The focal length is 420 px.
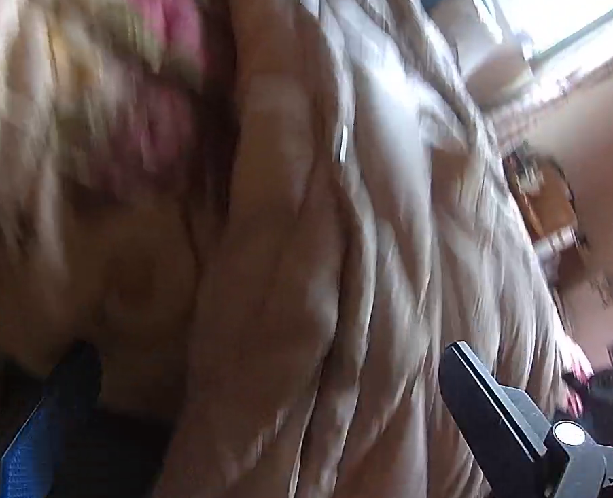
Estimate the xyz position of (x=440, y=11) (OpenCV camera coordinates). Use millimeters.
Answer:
(460, -779, 1189)

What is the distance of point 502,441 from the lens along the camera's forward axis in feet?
0.267

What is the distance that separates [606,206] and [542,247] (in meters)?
1.006

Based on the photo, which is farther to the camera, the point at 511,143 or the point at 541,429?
the point at 511,143

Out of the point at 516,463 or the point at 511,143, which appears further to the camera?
the point at 511,143

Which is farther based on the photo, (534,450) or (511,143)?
(511,143)

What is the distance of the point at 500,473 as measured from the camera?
8.0 centimetres

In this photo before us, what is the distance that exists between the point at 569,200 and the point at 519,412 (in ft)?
10.308

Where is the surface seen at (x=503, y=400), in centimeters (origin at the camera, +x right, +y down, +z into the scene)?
(4.7, 3.6, 8.7)

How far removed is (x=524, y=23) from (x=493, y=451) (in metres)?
2.249

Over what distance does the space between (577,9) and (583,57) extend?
263mm

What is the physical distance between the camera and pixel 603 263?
9.171 ft

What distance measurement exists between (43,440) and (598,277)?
3666 mm

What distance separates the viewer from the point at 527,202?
228.9cm

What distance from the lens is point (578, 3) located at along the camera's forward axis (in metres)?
1.579

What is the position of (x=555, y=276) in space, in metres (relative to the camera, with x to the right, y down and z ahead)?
(2.018, 0.232, 2.975)

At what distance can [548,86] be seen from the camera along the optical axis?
5.925 ft

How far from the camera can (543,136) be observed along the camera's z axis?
229.0cm

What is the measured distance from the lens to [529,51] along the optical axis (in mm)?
1830

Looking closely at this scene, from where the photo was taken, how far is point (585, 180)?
104.05 inches

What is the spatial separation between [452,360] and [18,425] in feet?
0.347
